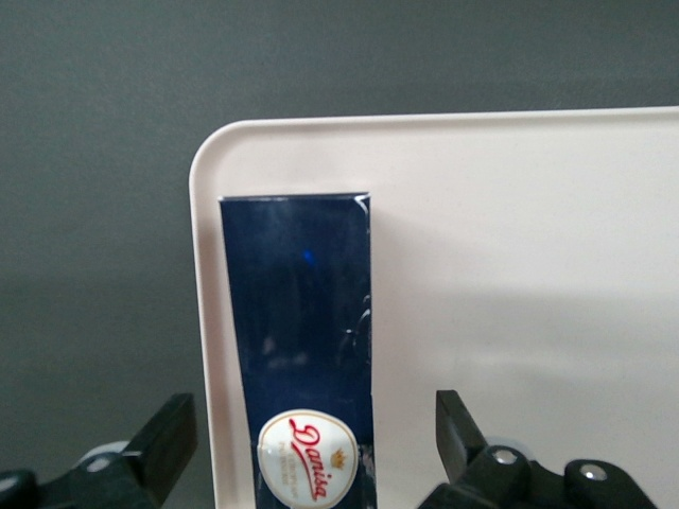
Tell me the distance from the camera to the cookie box at (302, 308).
=> ~5.8 in
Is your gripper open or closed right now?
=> It's open
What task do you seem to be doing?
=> I seem to be picking up a box from a tray or placing it there.
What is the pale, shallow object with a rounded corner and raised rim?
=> A tray
